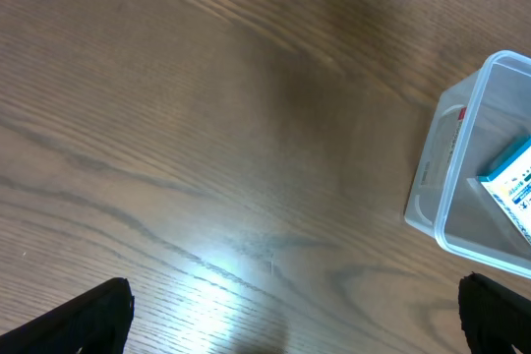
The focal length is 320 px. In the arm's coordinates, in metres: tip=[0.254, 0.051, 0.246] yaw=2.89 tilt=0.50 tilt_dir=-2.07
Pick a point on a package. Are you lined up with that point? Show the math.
Package: at (527, 183)
Spot straight below the gripper: (273, 213)
Gap right in the picture ≈ 0.279 m
Gap up in the picture ≈ 0.037 m
Picture right, in the arm's axes = (cos(yaw), sin(yaw)) = (cos(2.89), sin(2.89)) = (-0.969, 0.249)
Picture up, in the arm's axes = (-sin(yaw), cos(yaw)) = (-0.249, -0.969)
Move = gap right × picture right + gap up × picture up = 0.279 × (-0.969, 0.249) + 0.037 × (-0.249, -0.969) = (-0.280, 0.034) m
New position = tip + move = (0.254, 0.051) + (-0.280, 0.034) = (-0.026, 0.085) m
Length of the move = √((-0.280)² + 0.034²) = 0.282 m
Lined up (within 0.02 m)? 0.282 ≥ 0.02, so no
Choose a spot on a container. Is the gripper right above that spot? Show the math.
Container: at (521, 98)
Spot straight below the gripper: (273, 213)
Gap right in the picture ≈ 0.269 m
Gap up in the picture ≈ 0.130 m
Picture right, in the arm's axes = (cos(yaw), sin(yaw)) = (cos(2.89), sin(2.89)) = (-0.969, 0.249)
Picture up, in the arm's axes = (-sin(yaw), cos(yaw)) = (-0.249, -0.969)
Move = gap right × picture right + gap up × picture up = 0.269 × (-0.969, 0.249) + 0.130 × (-0.249, -0.969) = (-0.293, -0.059) m
New position = tip + move = (0.254, 0.051) + (-0.293, -0.059) = (-0.039, -0.008) m
Length of the move = √((-0.293)² + (-0.059)²) = 0.299 m
Lined up (within 0.02 m)? 0.299 ≥ 0.02, so no
